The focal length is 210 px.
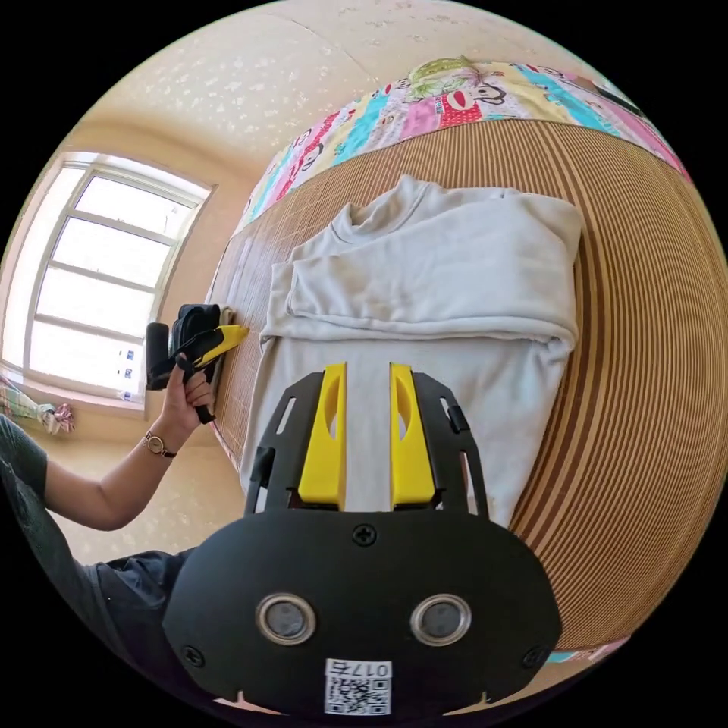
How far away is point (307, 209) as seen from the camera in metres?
0.48

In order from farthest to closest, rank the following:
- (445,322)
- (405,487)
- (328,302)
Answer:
(328,302) → (445,322) → (405,487)

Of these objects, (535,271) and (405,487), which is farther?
(535,271)

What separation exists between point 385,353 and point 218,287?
1111mm

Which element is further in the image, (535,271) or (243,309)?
(243,309)

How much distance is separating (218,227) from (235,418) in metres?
1.73

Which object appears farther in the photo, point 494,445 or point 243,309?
point 243,309

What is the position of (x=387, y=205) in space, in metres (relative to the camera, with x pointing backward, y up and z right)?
(-0.288, 0.278, 0.037)

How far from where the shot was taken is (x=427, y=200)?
25.3cm

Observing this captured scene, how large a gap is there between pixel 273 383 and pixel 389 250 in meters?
0.34

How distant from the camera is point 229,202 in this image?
123.1 cm

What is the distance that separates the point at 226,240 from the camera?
1.33 m

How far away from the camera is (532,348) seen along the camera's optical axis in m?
0.17

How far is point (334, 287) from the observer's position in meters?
0.33

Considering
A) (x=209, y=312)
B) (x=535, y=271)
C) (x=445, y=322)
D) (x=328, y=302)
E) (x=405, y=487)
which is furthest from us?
(x=209, y=312)

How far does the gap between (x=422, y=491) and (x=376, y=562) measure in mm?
28

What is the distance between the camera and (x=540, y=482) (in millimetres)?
154

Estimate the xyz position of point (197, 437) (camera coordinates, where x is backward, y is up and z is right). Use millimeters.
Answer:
(-1572, -599, -1567)

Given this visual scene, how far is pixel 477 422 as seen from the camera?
0.20 metres

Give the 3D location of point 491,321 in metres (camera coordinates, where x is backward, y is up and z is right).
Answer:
(-0.172, 0.048, 0.116)

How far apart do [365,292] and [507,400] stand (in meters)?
0.23

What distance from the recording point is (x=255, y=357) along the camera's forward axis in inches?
19.66

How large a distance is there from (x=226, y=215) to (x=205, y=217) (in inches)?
7.33
